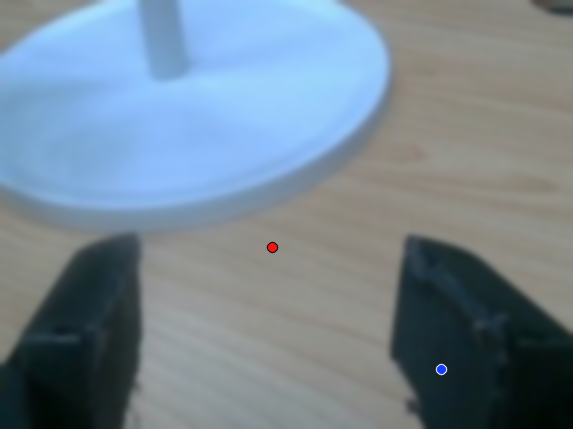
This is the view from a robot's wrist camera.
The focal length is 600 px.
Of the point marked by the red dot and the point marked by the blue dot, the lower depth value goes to the point marked by the blue dot.
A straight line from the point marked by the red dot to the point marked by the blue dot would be fourteen centimetres long.
